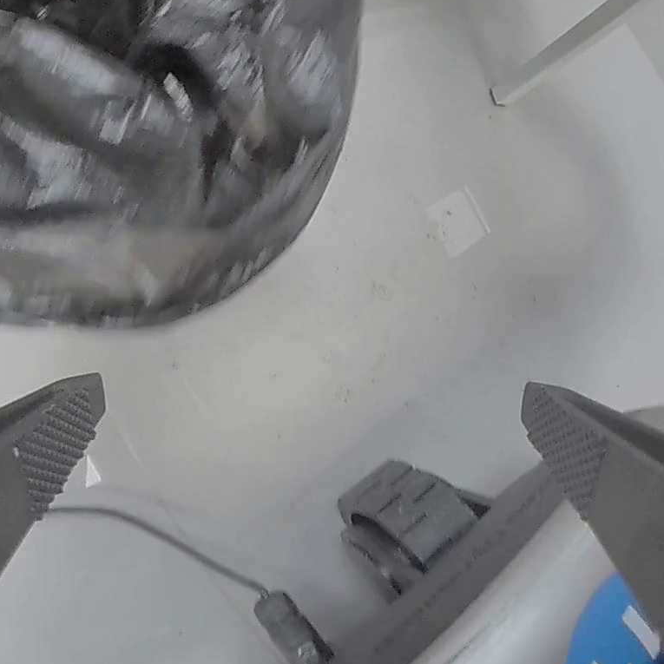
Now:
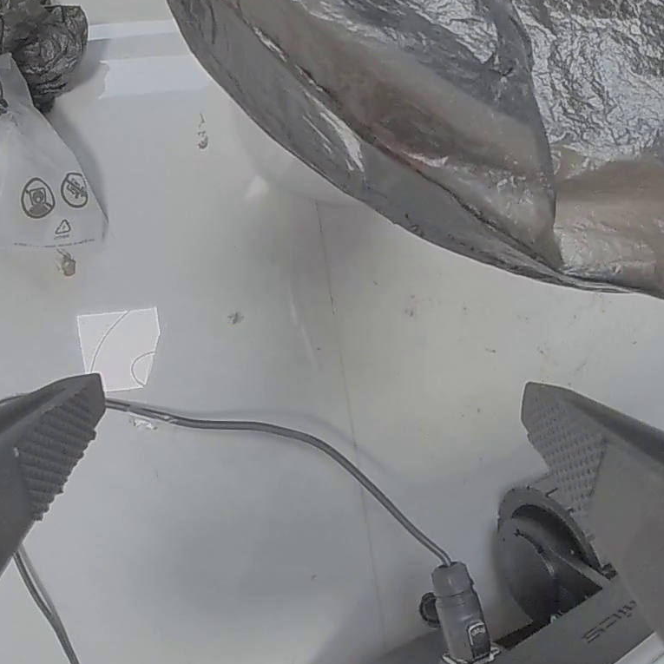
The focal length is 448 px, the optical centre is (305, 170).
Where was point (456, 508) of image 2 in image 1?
[296, 532]
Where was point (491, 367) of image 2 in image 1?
[277, 391]
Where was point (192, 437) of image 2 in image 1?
hidden
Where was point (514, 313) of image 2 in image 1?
[284, 333]
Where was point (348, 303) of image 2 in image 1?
[105, 373]
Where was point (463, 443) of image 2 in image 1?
[274, 471]
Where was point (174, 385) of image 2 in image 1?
out of view
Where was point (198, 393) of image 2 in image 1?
out of view
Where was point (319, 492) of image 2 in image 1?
[145, 555]
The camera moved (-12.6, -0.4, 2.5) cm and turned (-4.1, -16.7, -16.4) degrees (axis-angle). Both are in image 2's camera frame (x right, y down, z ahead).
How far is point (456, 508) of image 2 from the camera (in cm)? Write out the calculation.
Match in image 1: (296, 532)
Lens distortion: too large to triangulate
Depth by eye ≈ 31.4 cm
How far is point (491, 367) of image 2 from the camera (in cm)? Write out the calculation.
Match in image 1: (277, 391)
Lens distortion: too large to triangulate
Depth by eye ≈ 34.7 cm
